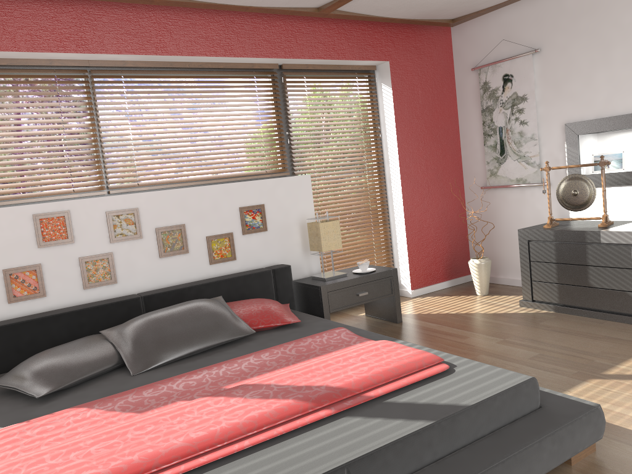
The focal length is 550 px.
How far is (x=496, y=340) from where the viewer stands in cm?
352

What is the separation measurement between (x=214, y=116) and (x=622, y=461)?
129 inches

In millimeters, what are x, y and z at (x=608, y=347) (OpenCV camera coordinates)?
(1704, 644, 3184)

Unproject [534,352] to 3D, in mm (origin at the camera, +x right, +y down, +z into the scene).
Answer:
(1298, 683, 3248)

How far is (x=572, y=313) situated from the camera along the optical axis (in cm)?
389

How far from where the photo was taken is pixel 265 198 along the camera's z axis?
4.03m

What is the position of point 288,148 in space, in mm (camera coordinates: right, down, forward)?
(-225, -725, 4479)

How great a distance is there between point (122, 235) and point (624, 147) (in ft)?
12.3

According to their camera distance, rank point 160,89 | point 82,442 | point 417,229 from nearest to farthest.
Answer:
point 82,442, point 160,89, point 417,229

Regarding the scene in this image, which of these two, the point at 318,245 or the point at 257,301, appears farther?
the point at 318,245

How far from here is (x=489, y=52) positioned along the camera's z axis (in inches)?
190

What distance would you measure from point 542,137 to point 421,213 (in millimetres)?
1191

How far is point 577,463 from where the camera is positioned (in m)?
2.05

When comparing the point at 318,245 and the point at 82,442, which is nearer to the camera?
the point at 82,442

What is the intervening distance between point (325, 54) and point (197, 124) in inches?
47.6

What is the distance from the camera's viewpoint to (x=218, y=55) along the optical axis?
12.8 feet

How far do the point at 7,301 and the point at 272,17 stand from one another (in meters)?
2.68

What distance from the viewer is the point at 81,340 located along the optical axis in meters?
2.87

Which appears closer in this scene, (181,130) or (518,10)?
(181,130)

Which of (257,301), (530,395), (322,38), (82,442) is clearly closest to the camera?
(82,442)

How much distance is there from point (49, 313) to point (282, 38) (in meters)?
2.56

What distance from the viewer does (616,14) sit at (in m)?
3.89

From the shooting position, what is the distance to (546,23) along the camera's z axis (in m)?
4.34
